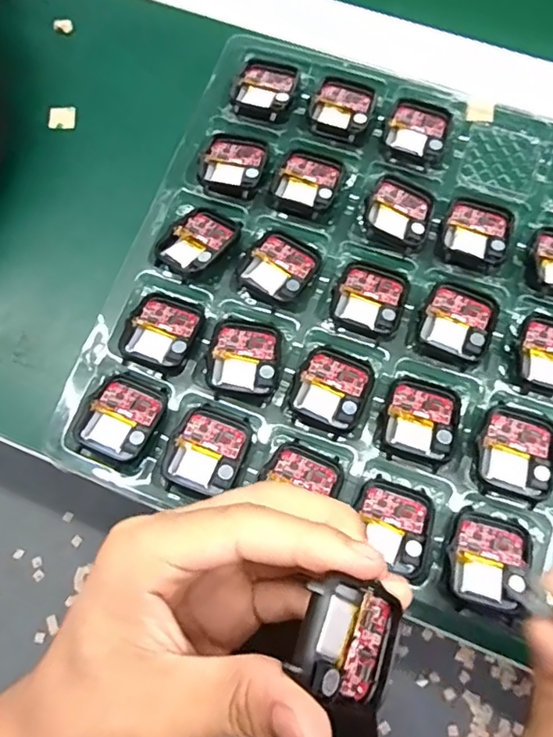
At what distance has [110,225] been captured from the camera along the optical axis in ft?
1.144

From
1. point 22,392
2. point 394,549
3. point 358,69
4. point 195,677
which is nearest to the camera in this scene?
point 195,677

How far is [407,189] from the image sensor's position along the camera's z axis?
317 millimetres

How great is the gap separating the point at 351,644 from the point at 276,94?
30.2 cm

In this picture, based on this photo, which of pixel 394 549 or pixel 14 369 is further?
pixel 14 369

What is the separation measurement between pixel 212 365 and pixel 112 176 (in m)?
0.153

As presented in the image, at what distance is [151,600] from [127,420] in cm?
12.4

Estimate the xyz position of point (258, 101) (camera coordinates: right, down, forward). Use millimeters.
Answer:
(-11, -162, 336)

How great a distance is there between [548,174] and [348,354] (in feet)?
0.527

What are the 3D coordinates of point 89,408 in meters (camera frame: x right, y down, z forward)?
(-0.096, 0.021, 0.283)

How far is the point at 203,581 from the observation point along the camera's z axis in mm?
208

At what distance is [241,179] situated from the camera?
323mm

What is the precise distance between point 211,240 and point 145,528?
0.179 metres

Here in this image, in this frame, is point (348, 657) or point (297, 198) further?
point (297, 198)

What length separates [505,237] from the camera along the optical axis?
0.307 m

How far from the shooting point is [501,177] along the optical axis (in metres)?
0.327

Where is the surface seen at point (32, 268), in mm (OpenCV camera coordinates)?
(-144, -59, 326)

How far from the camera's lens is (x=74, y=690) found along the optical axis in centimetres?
17.8

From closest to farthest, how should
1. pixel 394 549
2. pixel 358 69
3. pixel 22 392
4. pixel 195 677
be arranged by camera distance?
pixel 195 677
pixel 394 549
pixel 22 392
pixel 358 69

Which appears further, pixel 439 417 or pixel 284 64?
pixel 284 64

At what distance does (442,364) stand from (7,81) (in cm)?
29.9

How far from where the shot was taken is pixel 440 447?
27.4 centimetres

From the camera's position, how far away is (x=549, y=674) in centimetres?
18.1
